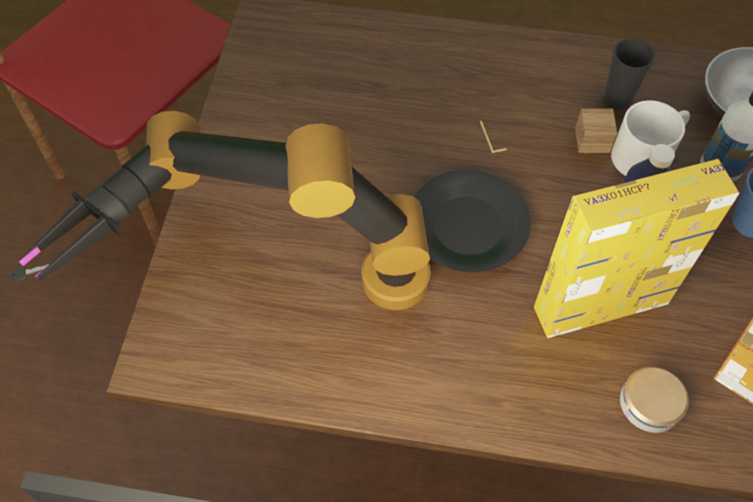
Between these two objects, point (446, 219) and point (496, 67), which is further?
point (496, 67)

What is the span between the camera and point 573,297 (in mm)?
1147

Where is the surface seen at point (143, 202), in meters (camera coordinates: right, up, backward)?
(-0.566, 0.117, -2.115)

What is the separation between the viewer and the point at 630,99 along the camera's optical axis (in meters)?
1.435

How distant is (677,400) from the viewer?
45.74 inches

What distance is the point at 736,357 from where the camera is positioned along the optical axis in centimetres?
120.4

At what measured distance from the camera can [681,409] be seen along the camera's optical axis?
115.6 cm

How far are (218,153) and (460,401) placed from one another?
0.469 meters

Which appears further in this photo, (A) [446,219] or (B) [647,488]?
(B) [647,488]

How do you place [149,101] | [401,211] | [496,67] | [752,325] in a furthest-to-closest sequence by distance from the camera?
[149,101]
[496,67]
[752,325]
[401,211]

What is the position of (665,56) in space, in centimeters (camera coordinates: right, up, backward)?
(50.6, 34.0, -152.1)

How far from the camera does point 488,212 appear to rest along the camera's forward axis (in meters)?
1.350

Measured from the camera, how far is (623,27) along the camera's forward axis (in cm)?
271.2

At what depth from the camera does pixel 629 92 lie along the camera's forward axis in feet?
4.645

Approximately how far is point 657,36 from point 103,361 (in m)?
1.889

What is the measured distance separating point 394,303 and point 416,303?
0.126ft

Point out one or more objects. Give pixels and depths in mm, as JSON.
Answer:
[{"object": "plate", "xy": [473, 220], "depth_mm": 1342}, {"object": "mug", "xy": [649, 130], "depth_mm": 1413}]

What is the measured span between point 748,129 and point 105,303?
62.41 inches
